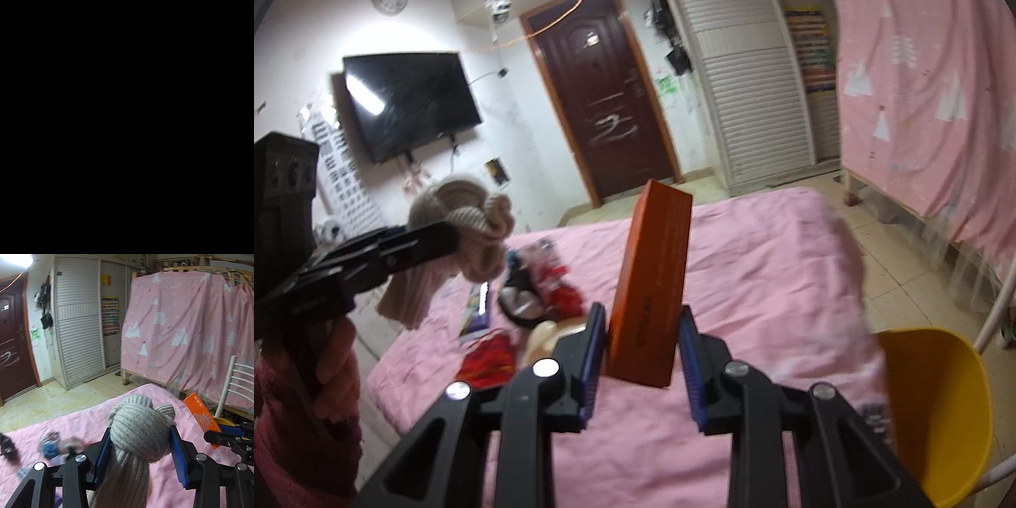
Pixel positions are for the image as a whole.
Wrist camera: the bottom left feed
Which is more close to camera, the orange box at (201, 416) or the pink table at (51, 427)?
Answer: Closer: the orange box
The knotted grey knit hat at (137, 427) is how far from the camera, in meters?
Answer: 0.097 m.
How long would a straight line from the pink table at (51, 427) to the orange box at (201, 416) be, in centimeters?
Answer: Roughly 33.9 cm in a straight line.
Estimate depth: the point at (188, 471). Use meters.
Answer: 0.062 m.
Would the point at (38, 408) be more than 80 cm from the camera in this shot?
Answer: yes
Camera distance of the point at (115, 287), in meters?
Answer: 2.096 m.
